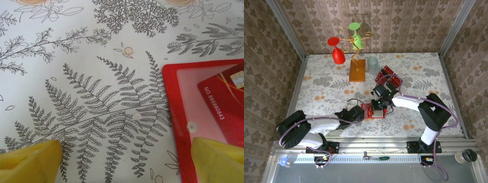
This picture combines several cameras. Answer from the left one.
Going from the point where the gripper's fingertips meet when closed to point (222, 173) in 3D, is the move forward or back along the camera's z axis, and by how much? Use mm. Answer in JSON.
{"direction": "back", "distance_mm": 28}

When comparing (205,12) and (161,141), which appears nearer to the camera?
(161,141)

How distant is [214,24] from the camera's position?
144 millimetres

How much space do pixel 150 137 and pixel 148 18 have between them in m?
0.109

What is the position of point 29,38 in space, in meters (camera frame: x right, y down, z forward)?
(-0.084, -0.048, 0.132)

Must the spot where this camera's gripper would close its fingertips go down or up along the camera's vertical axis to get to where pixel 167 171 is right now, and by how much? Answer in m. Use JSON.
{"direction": "down", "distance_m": 0.023}

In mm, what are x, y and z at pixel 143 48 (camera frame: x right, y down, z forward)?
(19, -39, 134)

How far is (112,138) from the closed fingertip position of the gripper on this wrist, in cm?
2.0

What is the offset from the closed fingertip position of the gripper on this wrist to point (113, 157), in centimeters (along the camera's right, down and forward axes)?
(-0.9, 1.4, 1.4)

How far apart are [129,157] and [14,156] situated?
7.0 cm

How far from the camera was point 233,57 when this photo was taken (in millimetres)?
135

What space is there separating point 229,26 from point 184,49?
0.055m

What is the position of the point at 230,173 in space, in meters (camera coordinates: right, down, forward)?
(0.044, 0.034, 0.061)

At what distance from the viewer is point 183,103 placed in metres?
0.116

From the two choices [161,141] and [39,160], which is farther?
[161,141]

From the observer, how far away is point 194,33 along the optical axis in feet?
0.460

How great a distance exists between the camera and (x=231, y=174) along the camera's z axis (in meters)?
0.060

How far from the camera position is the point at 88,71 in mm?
125

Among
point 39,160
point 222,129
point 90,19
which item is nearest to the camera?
point 39,160

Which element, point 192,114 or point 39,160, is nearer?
point 39,160

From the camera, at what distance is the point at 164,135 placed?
0.113 metres

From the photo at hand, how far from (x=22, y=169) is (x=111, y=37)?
0.376 ft

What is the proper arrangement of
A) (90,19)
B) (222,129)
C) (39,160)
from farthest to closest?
(90,19), (222,129), (39,160)

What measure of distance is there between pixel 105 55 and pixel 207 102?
0.093 m

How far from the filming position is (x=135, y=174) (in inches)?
4.14

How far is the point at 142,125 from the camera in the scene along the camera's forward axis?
115 millimetres

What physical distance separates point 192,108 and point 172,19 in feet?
0.290
